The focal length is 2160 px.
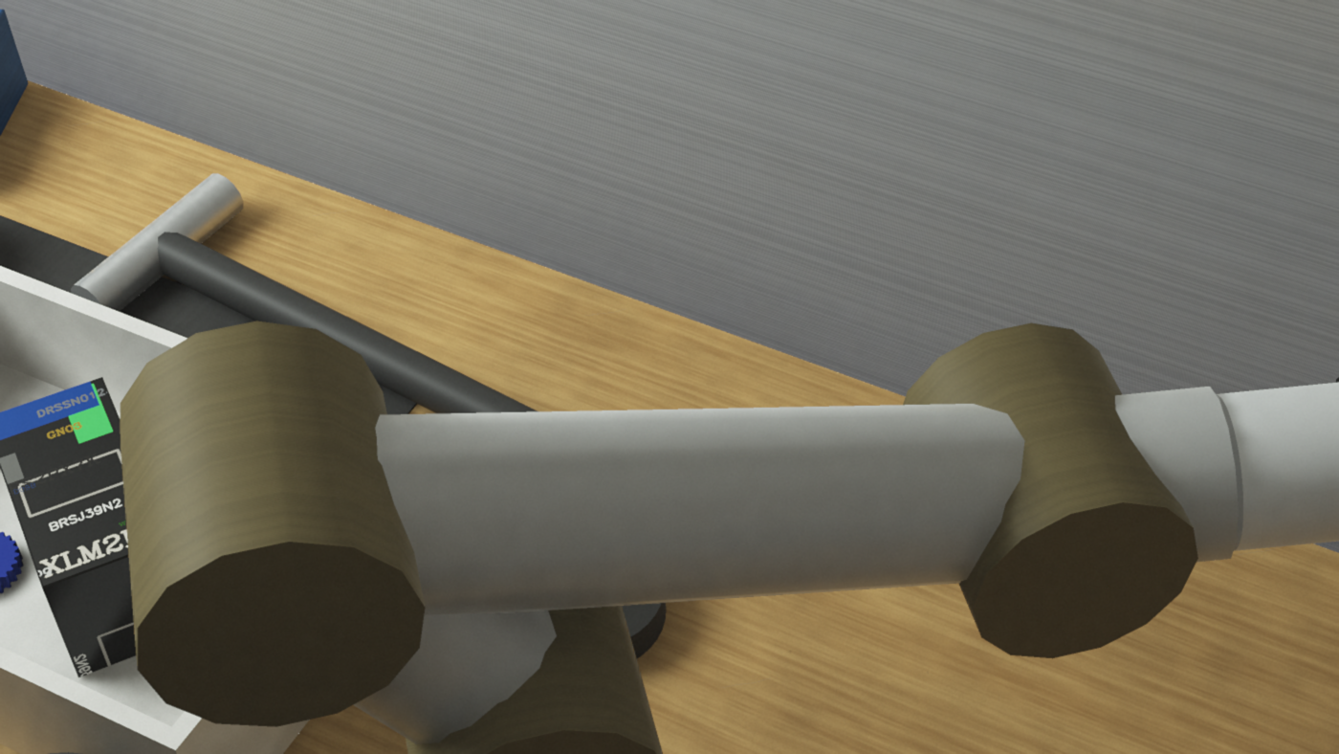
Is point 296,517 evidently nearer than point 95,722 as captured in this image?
Yes

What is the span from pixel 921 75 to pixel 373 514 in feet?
2.549

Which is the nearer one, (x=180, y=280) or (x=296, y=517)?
(x=296, y=517)

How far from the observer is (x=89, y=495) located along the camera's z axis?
1.008 meters

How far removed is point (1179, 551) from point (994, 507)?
7.9 cm

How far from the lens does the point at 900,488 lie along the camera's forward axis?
2.609ft

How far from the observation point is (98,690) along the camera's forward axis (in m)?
1.014

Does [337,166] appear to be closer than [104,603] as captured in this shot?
No

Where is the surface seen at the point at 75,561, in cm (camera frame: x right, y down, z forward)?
(-27.0, 8.4, 98.0)

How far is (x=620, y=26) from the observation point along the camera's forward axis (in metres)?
1.487

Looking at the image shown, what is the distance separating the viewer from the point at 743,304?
1616mm

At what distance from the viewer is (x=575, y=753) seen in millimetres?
766

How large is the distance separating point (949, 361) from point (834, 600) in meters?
0.206

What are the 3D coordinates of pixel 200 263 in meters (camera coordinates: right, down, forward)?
(-0.258, -0.062, 1.187)

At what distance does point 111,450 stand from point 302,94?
739mm

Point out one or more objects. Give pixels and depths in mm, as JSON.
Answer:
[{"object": "box", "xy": [75, 517], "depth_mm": 999}]

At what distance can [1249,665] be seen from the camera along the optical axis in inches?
39.38

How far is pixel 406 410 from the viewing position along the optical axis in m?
1.136
